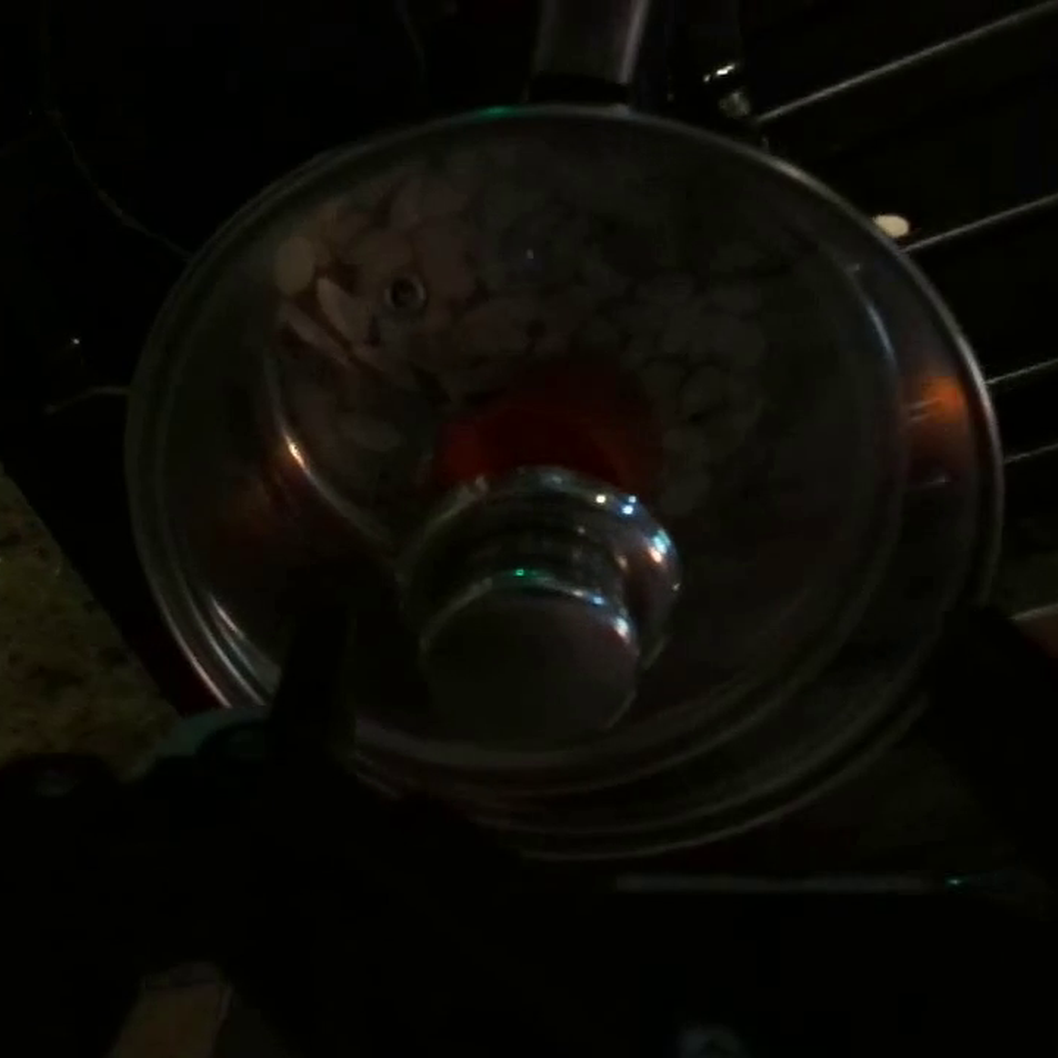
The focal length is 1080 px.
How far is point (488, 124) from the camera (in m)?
0.20
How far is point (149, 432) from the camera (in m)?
0.25
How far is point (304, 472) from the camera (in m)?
0.35
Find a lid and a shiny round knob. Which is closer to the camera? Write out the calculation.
Lid: at (522, 406), depth ≈ 29.2 cm
Shiny round knob: at (541, 578), depth ≈ 20.2 cm
Depths: 20.2 < 29.2
Answer: shiny round knob
